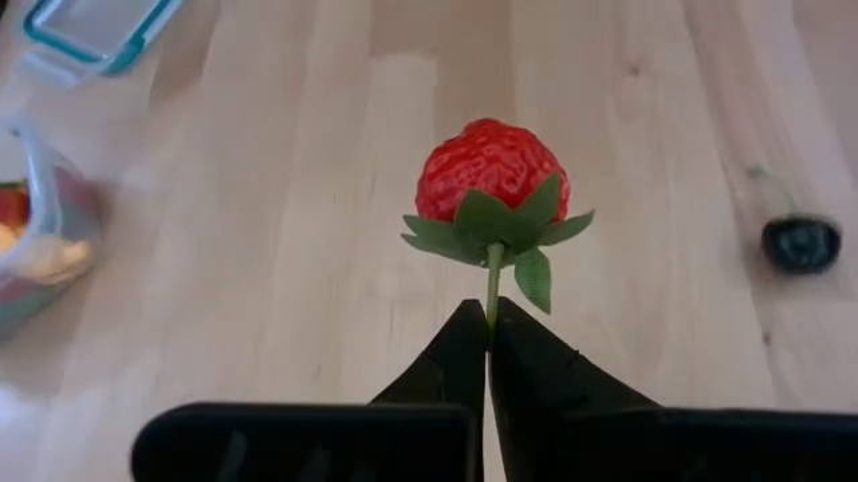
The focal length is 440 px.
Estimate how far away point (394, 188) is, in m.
0.25
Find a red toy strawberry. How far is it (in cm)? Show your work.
Position in the image: (492, 185)
Edge pixels: (461, 262), (558, 165)
Span in pixels = √((558 - 461)² + (262 - 165)²) = 137 px
Physical span ≈ 2.8 cm
Depth = focal length × physical span / span in pixels = 440 × 2.8 / 137 = 9.0 cm
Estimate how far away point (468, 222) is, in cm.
8.6
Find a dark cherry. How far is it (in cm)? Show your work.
Position in the image: (799, 236)
Edge pixels: (801, 214), (801, 273)
Span in pixels = 273 - 214 = 59 px
Physical span ≈ 2.4 cm
Depth = focal length × physical span / span in pixels = 440 × 2.4 / 59 = 17.9 cm
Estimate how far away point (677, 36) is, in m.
0.23
